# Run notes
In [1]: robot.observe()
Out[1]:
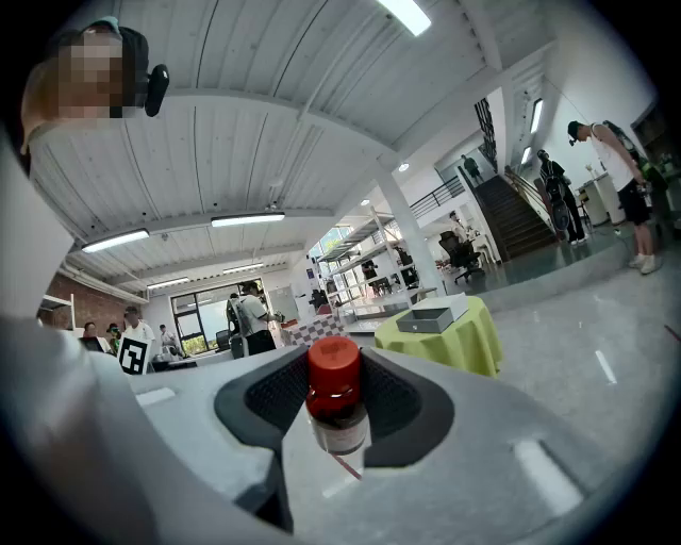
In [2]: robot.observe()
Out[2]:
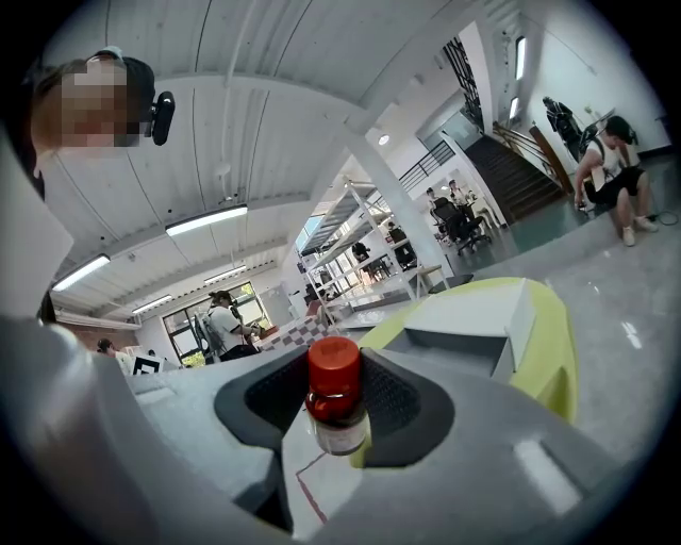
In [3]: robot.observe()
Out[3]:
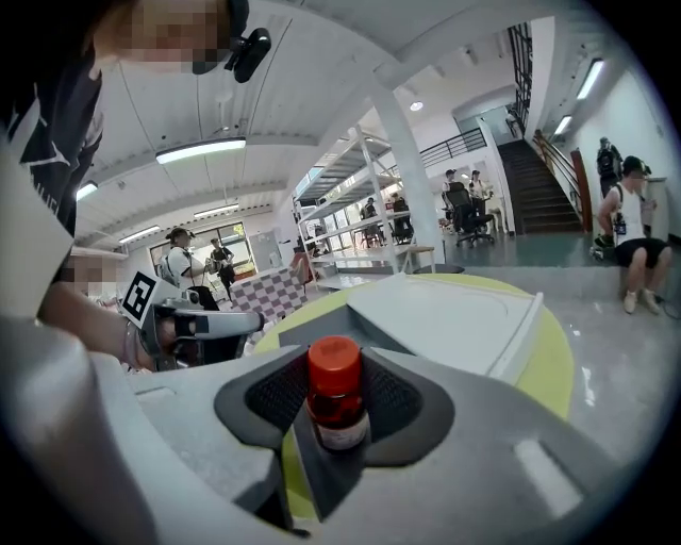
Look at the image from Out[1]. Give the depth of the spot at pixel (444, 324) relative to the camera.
The camera is 1.8 ft from the spot at pixel (444, 324).
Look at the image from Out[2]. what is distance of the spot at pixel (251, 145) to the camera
Its depth is about 5.0 ft.
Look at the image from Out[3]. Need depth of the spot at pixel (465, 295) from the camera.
0.6 ft.
